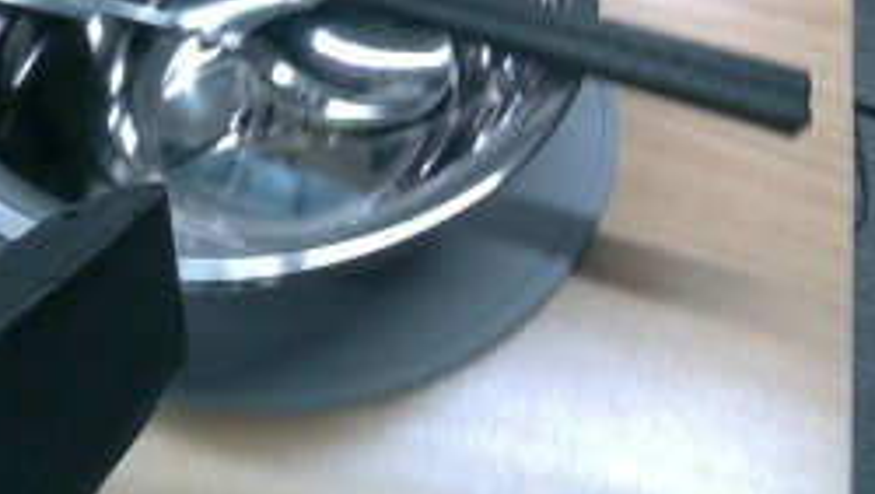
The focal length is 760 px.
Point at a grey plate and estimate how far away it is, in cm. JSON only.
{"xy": [327, 341], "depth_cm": 16.0}
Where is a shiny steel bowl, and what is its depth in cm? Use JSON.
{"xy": [57, 106], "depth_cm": 16.5}
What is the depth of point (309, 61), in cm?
18.1
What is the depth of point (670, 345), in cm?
16.8
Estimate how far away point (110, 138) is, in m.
0.173
